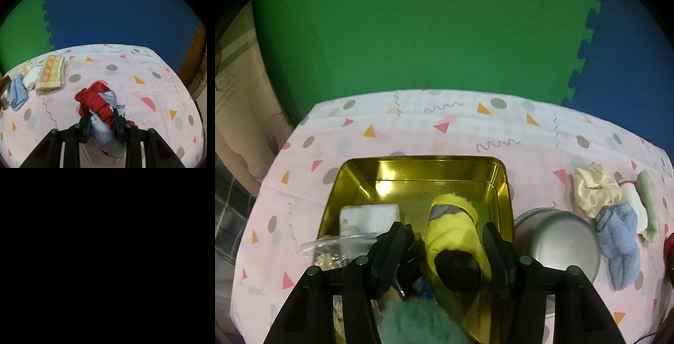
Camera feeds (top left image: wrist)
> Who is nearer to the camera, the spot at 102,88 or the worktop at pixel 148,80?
Looks like the spot at 102,88.
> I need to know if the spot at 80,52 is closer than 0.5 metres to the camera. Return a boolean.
True
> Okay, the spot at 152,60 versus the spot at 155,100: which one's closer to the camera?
The spot at 155,100.
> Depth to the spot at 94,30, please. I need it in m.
Roughly 0.298 metres from the viewpoint.
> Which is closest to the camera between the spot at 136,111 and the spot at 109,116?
Closer: the spot at 109,116
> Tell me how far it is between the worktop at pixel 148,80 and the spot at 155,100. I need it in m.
It comes to 0.063 metres.
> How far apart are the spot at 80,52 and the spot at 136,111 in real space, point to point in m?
Best guess: 0.281 metres.
